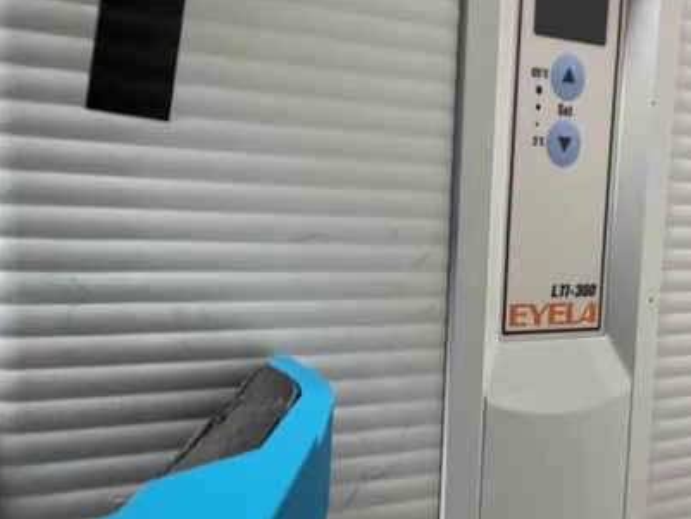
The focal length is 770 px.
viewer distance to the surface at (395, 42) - 6.4 inches
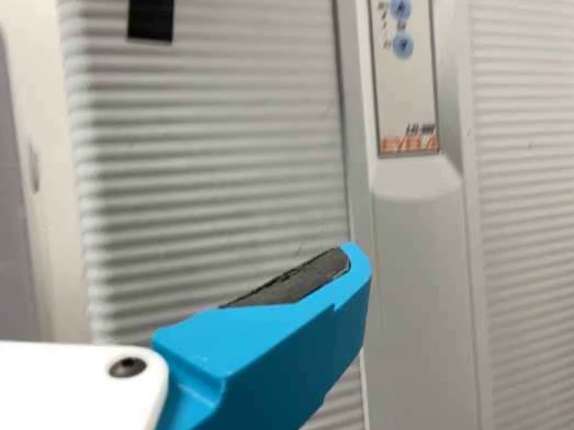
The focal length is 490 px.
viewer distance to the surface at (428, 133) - 8.1 inches
